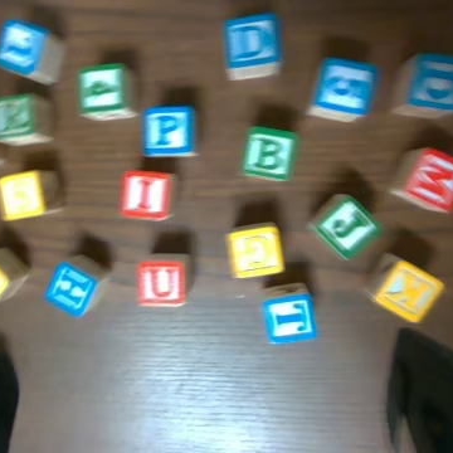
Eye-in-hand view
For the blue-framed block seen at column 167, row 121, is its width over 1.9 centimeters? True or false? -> True
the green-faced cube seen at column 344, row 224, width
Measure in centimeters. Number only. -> 3.4
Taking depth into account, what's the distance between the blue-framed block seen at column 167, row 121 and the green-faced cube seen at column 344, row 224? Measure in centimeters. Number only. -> 12.9
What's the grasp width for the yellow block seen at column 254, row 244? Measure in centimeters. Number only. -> 3.2
